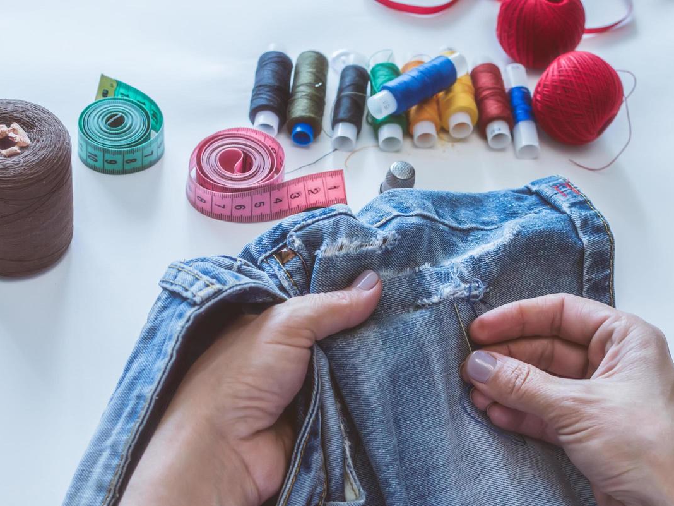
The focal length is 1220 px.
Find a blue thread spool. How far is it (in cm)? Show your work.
Position in the image: (418, 84)
Endpoints: (368, 111), (465, 59)
Span in pixels = sqrt((465 - 368)^2 + (111 - 59)^2) = 110 px
Real span ≈ 6.5 cm
Depth = focal length * real span / span in pixels = 1220 * 6.5 / 110 = 72.1 cm
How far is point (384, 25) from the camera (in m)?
0.790
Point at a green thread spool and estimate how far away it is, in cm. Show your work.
Position in the image: (307, 98)
Endpoints: (301, 145), (312, 50)
Span in pixels = sqrt((312 - 301)^2 + (145 - 50)^2) = 96 px
Real span ≈ 5.7 cm
Depth = focal length * real span / span in pixels = 1220 * 5.7 / 96 = 72.4 cm
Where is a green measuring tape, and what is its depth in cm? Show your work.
Position in the image: (120, 129)
Endpoints: (119, 81), (121, 173)
Span in pixels = sqrt((121 - 119)^2 + (173 - 81)^2) = 92 px
Real span ≈ 5.2 cm
Depth = focal length * real span / span in pixels = 1220 * 5.2 / 92 = 69.0 cm
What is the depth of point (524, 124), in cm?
72.9
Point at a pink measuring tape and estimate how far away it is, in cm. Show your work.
Position in the image: (253, 179)
Endpoints: (190, 168), (346, 196)
Span in pixels = sqrt((346 - 190)^2 + (196 - 168)^2) = 158 px
Real span ≈ 8.9 cm
Depth = focal length * real span / span in pixels = 1220 * 8.9 / 158 = 68.7 cm
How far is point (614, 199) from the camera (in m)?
0.713
